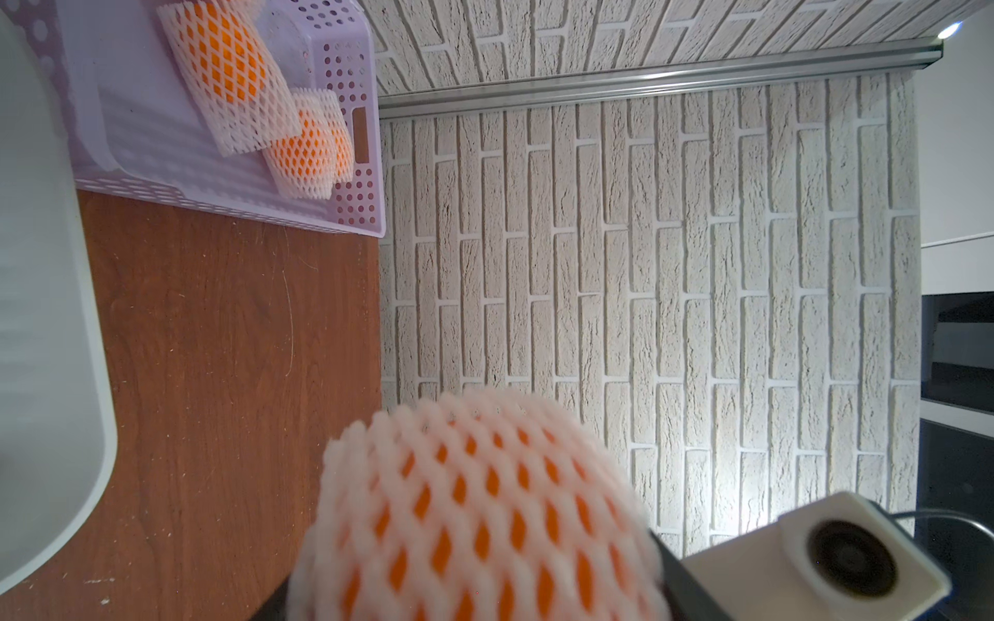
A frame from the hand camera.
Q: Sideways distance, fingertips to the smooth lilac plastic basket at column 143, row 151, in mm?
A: Roughly 253 mm left.
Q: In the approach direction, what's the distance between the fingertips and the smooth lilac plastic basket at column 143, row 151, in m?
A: The smooth lilac plastic basket at column 143, row 151: 0.22 m.
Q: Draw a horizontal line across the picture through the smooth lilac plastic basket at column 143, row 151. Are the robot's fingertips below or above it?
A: In the picture, the robot's fingertips are below the smooth lilac plastic basket at column 143, row 151.
